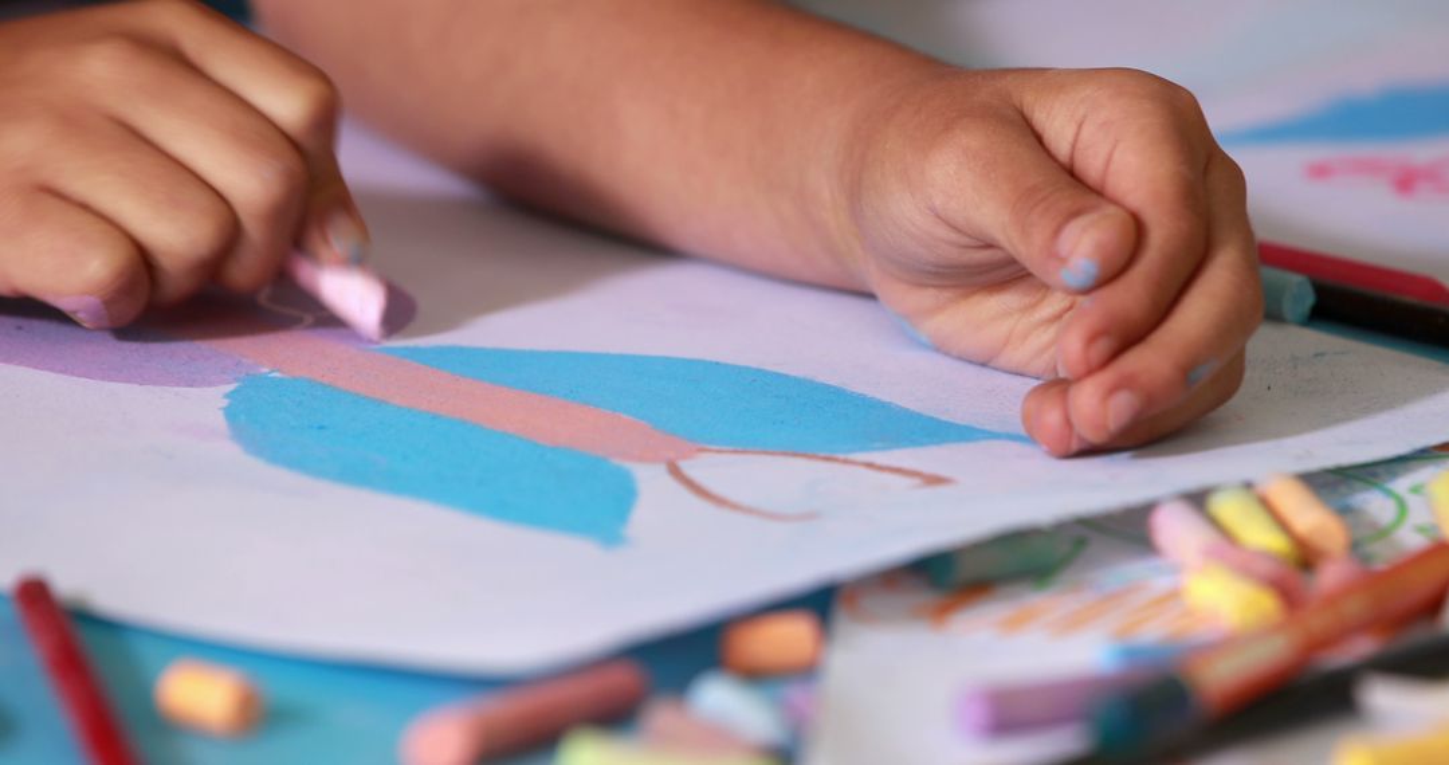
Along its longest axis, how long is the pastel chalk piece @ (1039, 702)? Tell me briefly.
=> Approximately 31mm.
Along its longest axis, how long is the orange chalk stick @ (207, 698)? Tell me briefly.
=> Approximately 17mm.
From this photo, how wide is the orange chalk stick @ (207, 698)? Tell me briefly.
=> Approximately 11mm.
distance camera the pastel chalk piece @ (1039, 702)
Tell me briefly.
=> 375mm.
